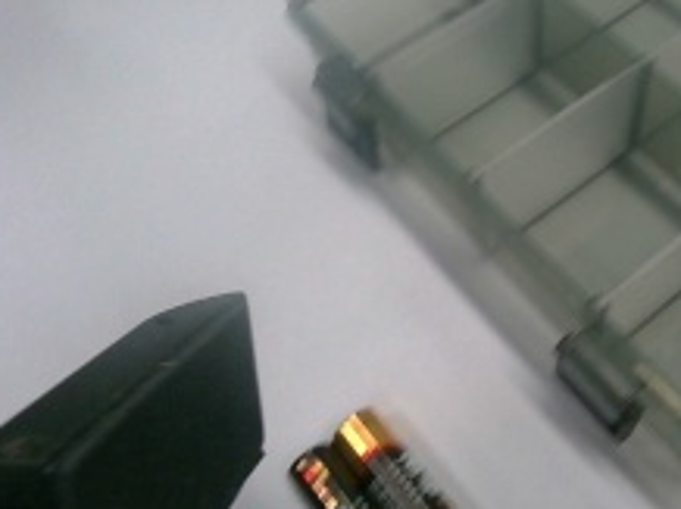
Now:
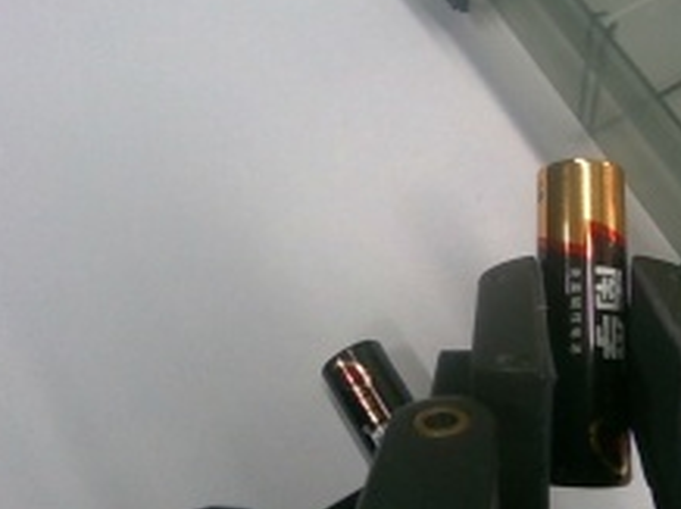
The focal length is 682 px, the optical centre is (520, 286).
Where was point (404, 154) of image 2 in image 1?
[343, 291]
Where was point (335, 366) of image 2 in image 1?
[299, 466]
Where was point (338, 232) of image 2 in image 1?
[295, 361]
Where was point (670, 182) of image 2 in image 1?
[539, 288]
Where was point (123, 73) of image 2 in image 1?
[109, 256]
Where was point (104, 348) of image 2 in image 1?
hidden
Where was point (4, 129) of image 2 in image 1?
[14, 314]
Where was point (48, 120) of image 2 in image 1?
[50, 302]
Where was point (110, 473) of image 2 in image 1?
out of view
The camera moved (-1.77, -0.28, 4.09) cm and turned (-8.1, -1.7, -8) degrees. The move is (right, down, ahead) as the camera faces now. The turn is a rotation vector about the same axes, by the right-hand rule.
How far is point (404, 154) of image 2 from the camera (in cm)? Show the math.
In image 1: (343, 291)
Lens distortion: small
With the camera's turn undone = (343, 291) rotated by (8.1, 1.7, 8) degrees = (370, 171)
Shift in x = 370 - 404 = -34 px
Pixels from centre = 370 - 520 = -150 px
Depth = (focal length × move right - pixels from centre × move ahead) / shift = (682 × (-1.77) - (-150) × 4.09) / (-34) = (-1207.14 - (-613.5)) / (-34) = -593.64 / (-34) = 17.5 cm
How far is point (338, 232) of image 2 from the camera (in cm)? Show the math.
In image 1: (295, 361)
Lens distortion: small
With the camera's turn undone = (295, 361) rotated by (8.1, 1.7, 8) degrees = (316, 234)
Shift in x = 316 - 338 = -22 px
Pixels from centre = 316 - 520 = -204 px
Depth = (focal length × move right - pixels from centre × move ahead) / shift = (682 × (-1.77) - (-204) × 4.09) / (-22) = (-1207.14 - (-834.36)) / (-22) = -372.78 / (-22) = 16.9 cm
